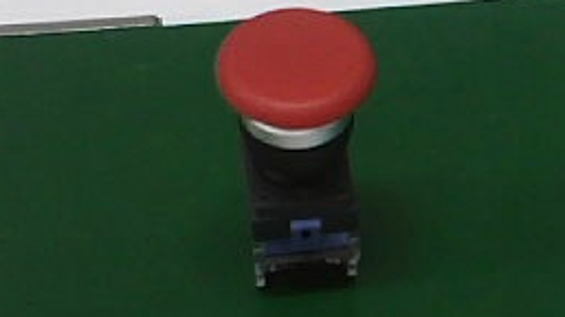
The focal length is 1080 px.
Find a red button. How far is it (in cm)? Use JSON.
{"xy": [297, 67], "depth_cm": 25.4}
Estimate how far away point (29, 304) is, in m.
0.31
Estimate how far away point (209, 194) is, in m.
0.33
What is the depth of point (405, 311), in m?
0.31
